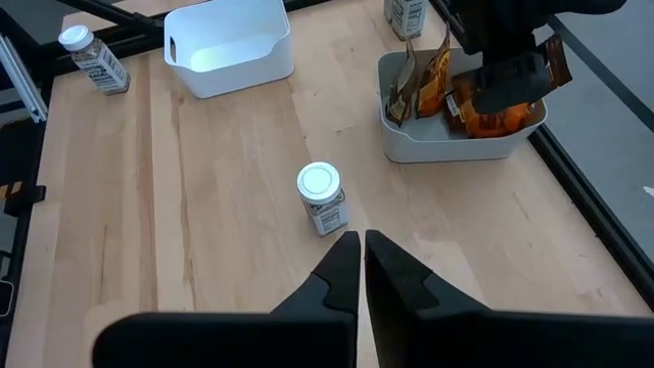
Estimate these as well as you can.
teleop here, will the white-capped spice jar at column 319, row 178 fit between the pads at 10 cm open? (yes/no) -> yes
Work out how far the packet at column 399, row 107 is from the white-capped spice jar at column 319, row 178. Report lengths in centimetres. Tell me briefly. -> The distance is about 18.3 cm.
